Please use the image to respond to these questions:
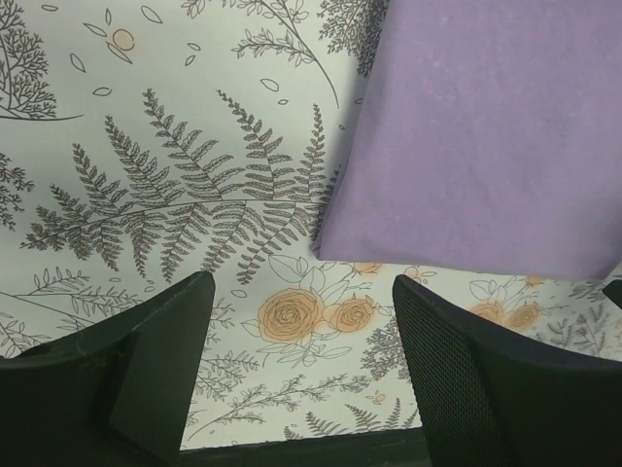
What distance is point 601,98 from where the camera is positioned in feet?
0.673

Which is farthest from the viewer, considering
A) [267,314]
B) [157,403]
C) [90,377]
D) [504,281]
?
[504,281]

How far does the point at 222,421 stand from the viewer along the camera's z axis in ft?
0.830

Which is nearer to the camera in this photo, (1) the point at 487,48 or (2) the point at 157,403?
(2) the point at 157,403

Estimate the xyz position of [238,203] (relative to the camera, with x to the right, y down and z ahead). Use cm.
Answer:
(-3.2, -1.6, 18.6)

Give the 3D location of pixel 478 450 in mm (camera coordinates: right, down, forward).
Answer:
(36, 44, 77)

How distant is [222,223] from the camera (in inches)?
7.41

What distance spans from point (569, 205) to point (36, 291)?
30.0 centimetres

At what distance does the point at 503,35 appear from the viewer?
0.586ft

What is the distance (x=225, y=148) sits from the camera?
0.564 ft

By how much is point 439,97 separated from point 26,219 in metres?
0.195

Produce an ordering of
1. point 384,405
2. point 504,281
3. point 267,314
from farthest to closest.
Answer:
point 384,405 > point 504,281 > point 267,314

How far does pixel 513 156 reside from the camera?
0.207m

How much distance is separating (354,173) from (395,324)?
0.387 feet

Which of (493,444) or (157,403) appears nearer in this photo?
(493,444)

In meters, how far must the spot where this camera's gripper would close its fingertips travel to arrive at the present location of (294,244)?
0.057

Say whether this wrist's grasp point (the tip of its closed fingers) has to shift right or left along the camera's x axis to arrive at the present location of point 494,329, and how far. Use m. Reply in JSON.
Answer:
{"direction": "right", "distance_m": 0.047}

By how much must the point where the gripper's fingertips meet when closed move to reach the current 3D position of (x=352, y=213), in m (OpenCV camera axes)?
(0.027, -0.030, 0.048)

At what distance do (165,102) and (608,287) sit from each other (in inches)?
11.73

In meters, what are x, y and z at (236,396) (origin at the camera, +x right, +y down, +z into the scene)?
(-0.043, 0.103, 0.245)

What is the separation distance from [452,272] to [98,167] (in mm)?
210

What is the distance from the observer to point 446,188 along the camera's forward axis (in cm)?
20.8

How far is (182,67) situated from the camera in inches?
6.00

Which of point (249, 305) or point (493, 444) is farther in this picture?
point (249, 305)

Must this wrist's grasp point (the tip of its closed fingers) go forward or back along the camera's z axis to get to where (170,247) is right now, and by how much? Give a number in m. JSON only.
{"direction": "forward", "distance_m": 0.037}

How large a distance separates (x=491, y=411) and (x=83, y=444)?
0.076 m

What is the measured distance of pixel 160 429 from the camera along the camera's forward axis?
0.099m
